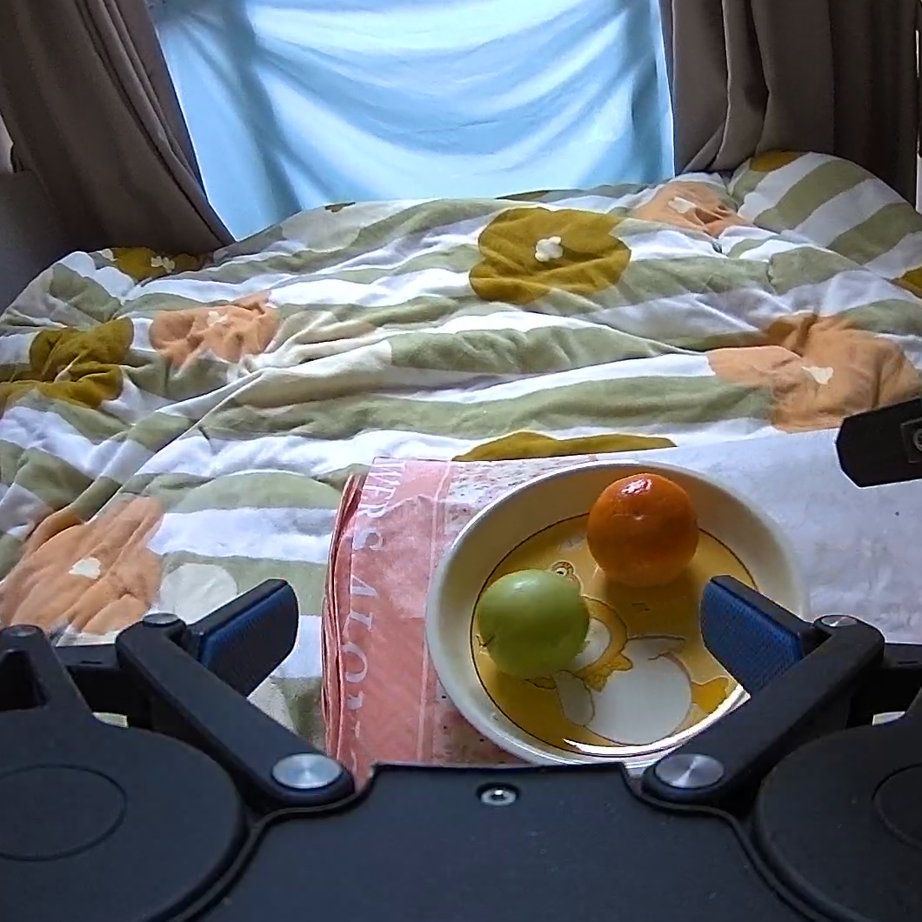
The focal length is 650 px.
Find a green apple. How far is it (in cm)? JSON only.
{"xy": [534, 618], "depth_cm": 29.9}
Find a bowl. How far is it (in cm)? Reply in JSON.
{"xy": [645, 684], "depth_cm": 31.0}
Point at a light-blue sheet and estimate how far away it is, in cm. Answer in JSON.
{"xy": [496, 72], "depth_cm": 133.9}
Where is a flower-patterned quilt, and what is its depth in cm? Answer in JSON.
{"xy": [186, 413], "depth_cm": 90.6}
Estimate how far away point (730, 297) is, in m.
0.861
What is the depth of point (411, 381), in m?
0.868
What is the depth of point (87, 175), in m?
1.219
